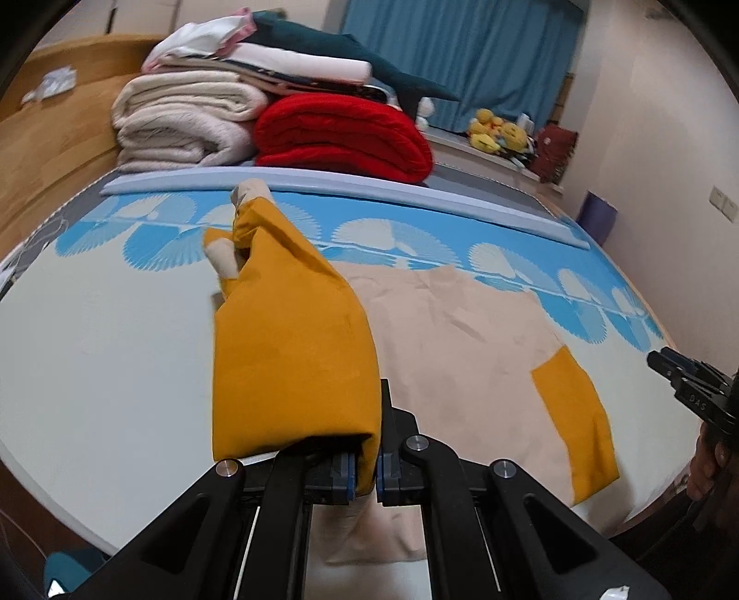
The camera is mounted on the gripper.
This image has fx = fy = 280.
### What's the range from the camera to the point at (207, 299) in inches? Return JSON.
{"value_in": 14.0}

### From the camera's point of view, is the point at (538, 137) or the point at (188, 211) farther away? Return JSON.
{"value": "point at (538, 137)"}

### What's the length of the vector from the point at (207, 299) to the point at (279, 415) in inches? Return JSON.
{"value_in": 13.8}

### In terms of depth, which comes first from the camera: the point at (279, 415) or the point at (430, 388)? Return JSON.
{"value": "point at (279, 415)"}

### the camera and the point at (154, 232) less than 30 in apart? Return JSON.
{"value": true}

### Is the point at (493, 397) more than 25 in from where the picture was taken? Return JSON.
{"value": false}

